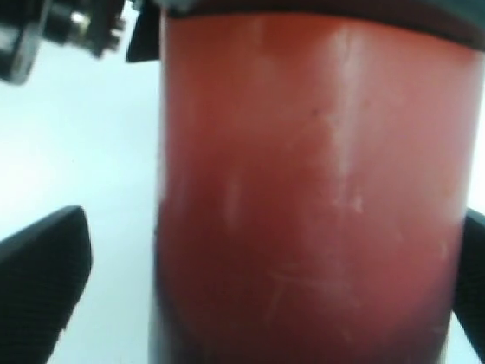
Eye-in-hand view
Prompt: From the fingertips, how would one move along the gripper's axes to arrive at the bottle near <320, 181>, in m?
Response: Right: 0.009 m, up: 0.042 m, back: 0.036 m

